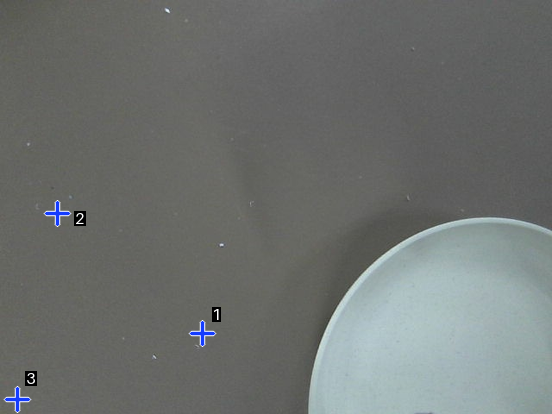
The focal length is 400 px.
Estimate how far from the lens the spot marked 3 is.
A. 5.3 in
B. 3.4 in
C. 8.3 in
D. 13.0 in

C.

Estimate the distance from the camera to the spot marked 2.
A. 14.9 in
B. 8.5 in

B.

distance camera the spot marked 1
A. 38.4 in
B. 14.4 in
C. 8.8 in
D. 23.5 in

C.

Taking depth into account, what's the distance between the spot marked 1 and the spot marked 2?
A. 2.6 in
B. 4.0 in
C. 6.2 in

B.

